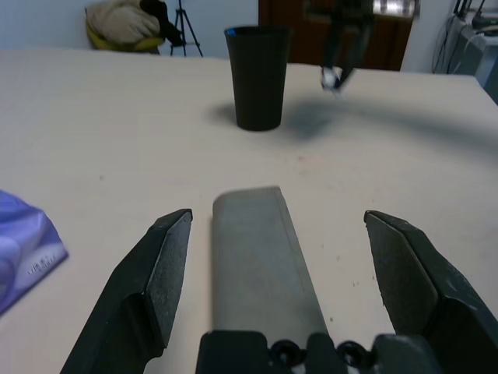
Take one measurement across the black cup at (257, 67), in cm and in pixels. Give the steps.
Actual size ≈ 12.9 cm
Endpoints: (257, 26), (257, 130)
Size in the image = 130 - 26 = 104 px
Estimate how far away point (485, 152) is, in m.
0.34
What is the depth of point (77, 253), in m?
0.23
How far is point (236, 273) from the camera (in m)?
0.18
